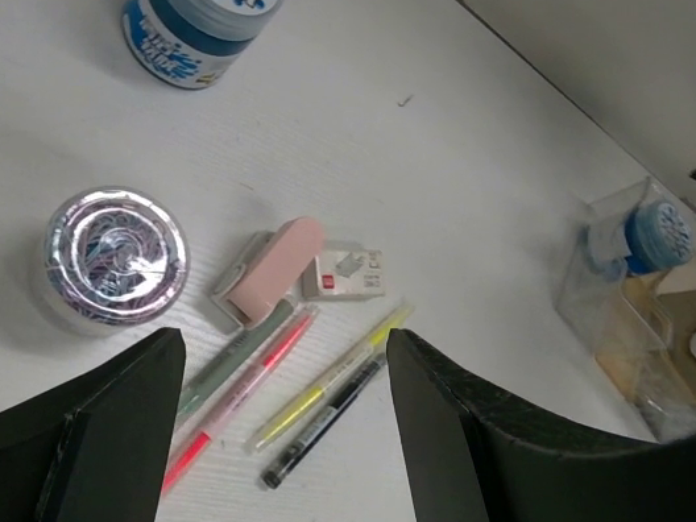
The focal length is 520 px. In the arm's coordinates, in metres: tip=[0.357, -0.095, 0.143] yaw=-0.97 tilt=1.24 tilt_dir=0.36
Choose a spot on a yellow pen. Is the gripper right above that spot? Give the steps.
Yellow pen: at (357, 355)
Spot straight below the gripper: (142, 376)
Gap right in the picture: about 0.135 m
Gap up in the picture: about 0.019 m
Picture right, in the arm's axes = (cos(yaw), sin(yaw)) = (cos(-0.97), sin(-0.97)) = (0.565, -0.825)
Picture up, in the arm's axes = (-sin(yaw), cos(yaw)) = (0.825, 0.565)
Move = gap right * picture right + gap up * picture up = 0.135 * (0.565, -0.825) + 0.019 * (0.825, 0.565) = (0.092, -0.101) m
Target = tip + move = (0.357, -0.095) + (0.092, -0.101) = (0.449, -0.196) m
Length of the move = sqrt(0.092^2 + (-0.101)^2) = 0.137 m
Lined up (within 0.02 m)? 0.137 >= 0.02, so no
